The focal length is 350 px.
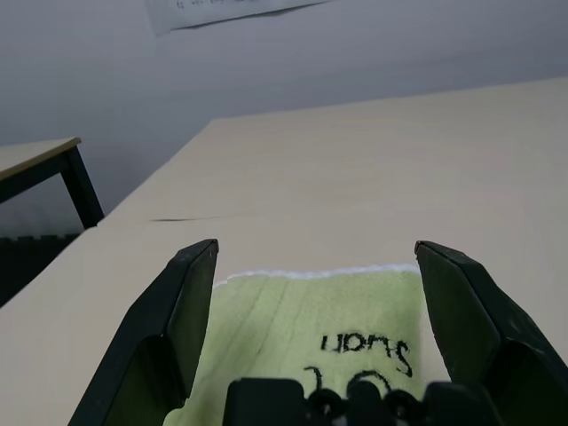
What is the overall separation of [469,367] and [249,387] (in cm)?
5.6

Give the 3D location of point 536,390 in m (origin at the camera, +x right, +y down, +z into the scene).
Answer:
(0.049, 0.034, 0.067)

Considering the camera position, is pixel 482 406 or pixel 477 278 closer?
pixel 482 406

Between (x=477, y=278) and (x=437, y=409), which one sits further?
(x=477, y=278)

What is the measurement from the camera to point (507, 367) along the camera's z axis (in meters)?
0.074

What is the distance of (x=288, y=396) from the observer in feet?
0.196

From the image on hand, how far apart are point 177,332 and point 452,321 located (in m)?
0.071

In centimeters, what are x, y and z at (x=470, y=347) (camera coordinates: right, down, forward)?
(4.5, 3.2, 8.3)

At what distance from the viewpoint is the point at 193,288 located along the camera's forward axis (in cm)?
9.5

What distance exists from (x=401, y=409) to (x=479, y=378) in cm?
3.0

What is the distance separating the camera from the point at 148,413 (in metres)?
0.072

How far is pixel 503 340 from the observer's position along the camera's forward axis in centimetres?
7.2

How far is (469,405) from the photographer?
0.058 m

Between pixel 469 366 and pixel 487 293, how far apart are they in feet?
0.059

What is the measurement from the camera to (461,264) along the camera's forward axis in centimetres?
9.4

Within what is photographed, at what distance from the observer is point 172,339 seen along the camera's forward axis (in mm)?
76
